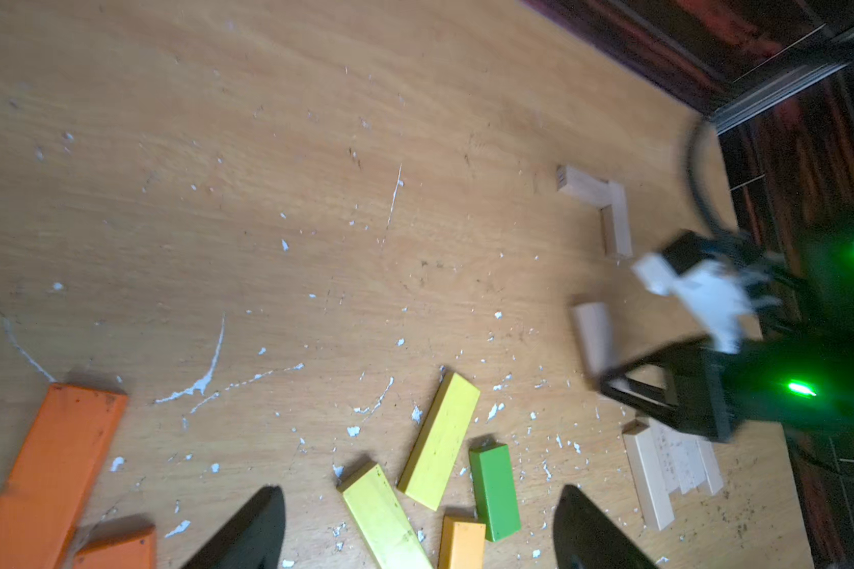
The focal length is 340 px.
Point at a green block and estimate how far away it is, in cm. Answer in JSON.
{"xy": [497, 502], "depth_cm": 26.3}
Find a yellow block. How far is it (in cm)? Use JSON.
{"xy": [425, 476], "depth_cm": 24.3}
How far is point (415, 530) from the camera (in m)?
0.246
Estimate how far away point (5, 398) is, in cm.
16.8
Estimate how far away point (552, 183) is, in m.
0.393
